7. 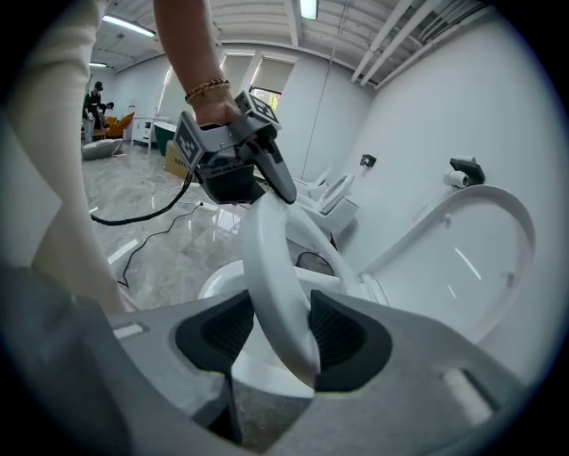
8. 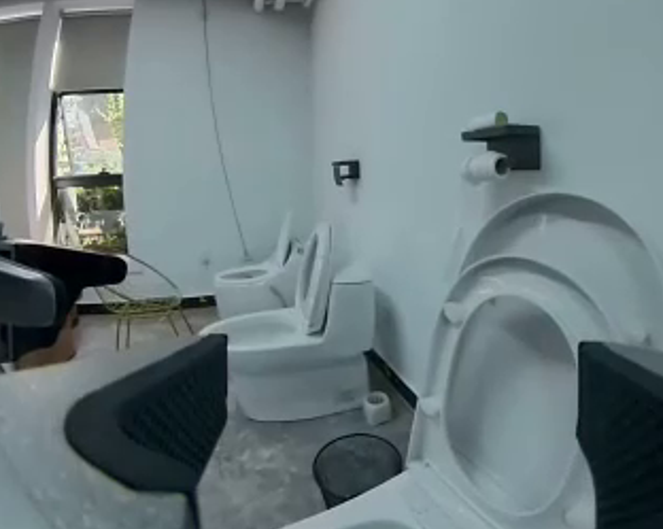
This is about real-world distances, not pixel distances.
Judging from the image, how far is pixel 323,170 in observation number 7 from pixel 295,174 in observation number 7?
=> About 0.526 m.
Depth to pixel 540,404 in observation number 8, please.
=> 0.409 m.
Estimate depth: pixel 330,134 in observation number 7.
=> Roughly 2.040 m from the viewpoint.
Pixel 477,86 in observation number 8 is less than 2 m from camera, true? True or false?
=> true
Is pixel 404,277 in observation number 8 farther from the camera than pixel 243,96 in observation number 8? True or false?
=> false
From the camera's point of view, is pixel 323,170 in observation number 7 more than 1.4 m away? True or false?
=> true
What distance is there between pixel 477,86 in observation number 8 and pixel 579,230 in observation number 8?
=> Straight line: 0.562 m.
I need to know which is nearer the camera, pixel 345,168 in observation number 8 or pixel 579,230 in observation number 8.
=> The nearer one is pixel 579,230 in observation number 8.
